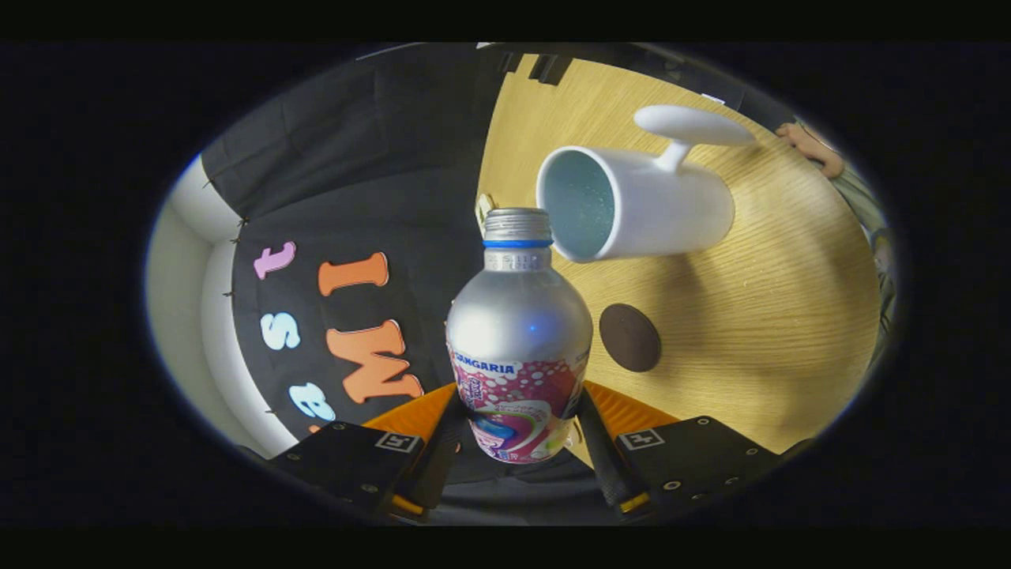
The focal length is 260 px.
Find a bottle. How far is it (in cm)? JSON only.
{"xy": [517, 321], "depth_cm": 9.0}
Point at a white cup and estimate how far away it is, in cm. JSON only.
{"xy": [637, 204], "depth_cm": 8.1}
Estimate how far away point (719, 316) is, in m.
0.114
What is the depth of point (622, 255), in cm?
10.4
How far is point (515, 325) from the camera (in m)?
0.089
